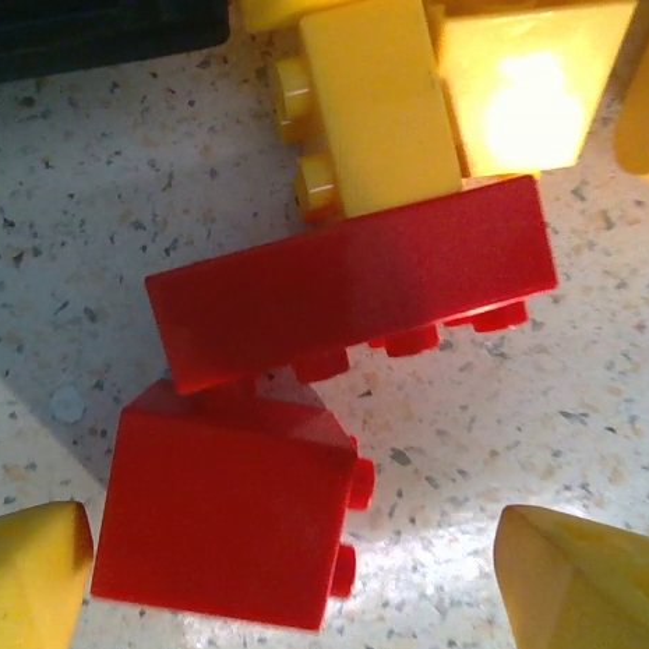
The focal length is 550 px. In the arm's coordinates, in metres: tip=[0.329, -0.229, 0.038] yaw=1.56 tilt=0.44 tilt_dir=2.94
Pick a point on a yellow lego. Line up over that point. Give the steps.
Yellow lego: at (374, 105)
Where the gripper would land: (290, 533)
Gap right in the image ≈ 0.012 m
Gap up in the image ≈ 0.069 m
Image right, in the arm's axes = (cos(yaw), sin(yaw)) = (cos(1.56), sin(1.56)) = (0.011, 1.000)
Image up, in the arm's axes = (-sin(yaw), cos(yaw)) = (-1.000, 0.011)
Move = gap right × image right + gap up × image up = 0.012 × (0.011, 1.000) + 0.069 × (-1.000, 0.011) = (-0.069, 0.013) m
New position = tip + move = (0.329, -0.229) + (-0.069, 0.013) = (0.260, -0.216) m
Distance to move = √((-0.069)² + 0.013²) = 0.070 m
Lined up to begin with (within 0.02 m)? 0.070 ≥ 0.02, so no
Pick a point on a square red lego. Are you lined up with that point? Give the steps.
Square red lego: at (228, 510)
Where the gripper would land: (290, 533)
Gap right in the image ≈ -0.011 m
Gap up in the image ≈ 0.007 m
Image right, in the arm's axes = (cos(yaw), sin(yaw)) = (cos(1.56), sin(1.56)) = (0.011, 1.000)
Image up, in the arm's axes = (-sin(yaw), cos(yaw)) = (-1.000, 0.011)
Move = gap right × image right + gap up × image up = -0.011 × (0.011, 1.000) + 0.007 × (-1.000, 0.011) = (-0.007, -0.011) m
New position = tip + move = (0.329, -0.229) + (-0.007, -0.011) = (0.322, -0.240) m
Distance to move = √((-0.007)² + (-0.011)²) = 0.013 m
Lined up (within 0.02 m)? 0.013 < 0.02, so yes
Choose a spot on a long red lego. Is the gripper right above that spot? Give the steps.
Long red lego: at (353, 286)
Where the gripper would land: (290, 533)
Gap right in the image ≈ 0.009 m
Gap up in the image ≈ 0.041 m
Image right, in the arm's axes = (cos(yaw), sin(yaw)) = (cos(1.56), sin(1.56)) = (0.011, 1.000)
Image up, in the arm's axes = (-sin(yaw), cos(yaw)) = (-1.000, 0.011)
Move = gap right × image right + gap up × image up = 0.009 × (0.011, 1.000) + 0.041 × (-1.000, 0.011) = (-0.041, 0.009) m
New position = tip + move = (0.329, -0.229) + (-0.041, 0.009) = (0.288, -0.220) m
Distance to move = √((-0.041)² + 0.009²) = 0.042 m
Lined up (within 0.02 m)? 0.042 ≥ 0.02, so no
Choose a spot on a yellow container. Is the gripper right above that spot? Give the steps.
Yellow container: at (535, 84)
Where the gripper would land: (290, 533)
Gap right in the image ≈ 0.041 m
Gap up in the image ≈ 0.076 m
Image right, in the arm's axes = (cos(yaw), sin(yaw)) = (cos(1.56), sin(1.56)) = (0.011, 1.000)
Image up, in the arm's axes = (-sin(yaw), cos(yaw)) = (-1.000, 0.011)
Move = gap right × image right + gap up × image up = 0.041 × (0.011, 1.000) + 0.076 × (-1.000, 0.011) = (-0.076, 0.042) m
New position = tip + move = (0.329, -0.229) + (-0.076, 0.042) = (0.253, -0.187) m
Distance to move = √((-0.076)² + 0.042²) = 0.087 m
Lined up (within 0.02 m)? 0.087 ≥ 0.02, so no
